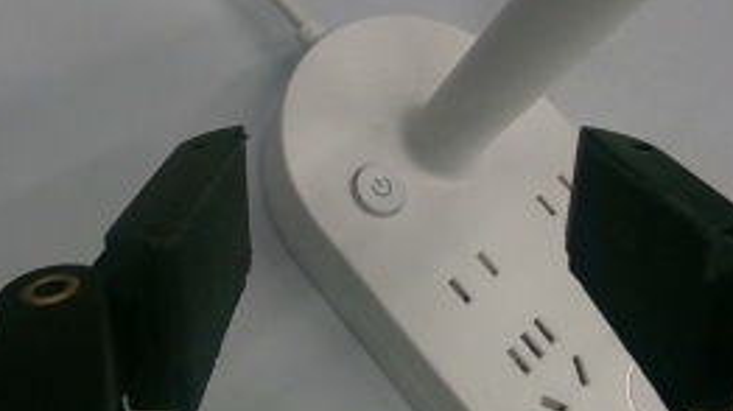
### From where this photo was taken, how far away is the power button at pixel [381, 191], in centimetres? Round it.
That's 17 centimetres.

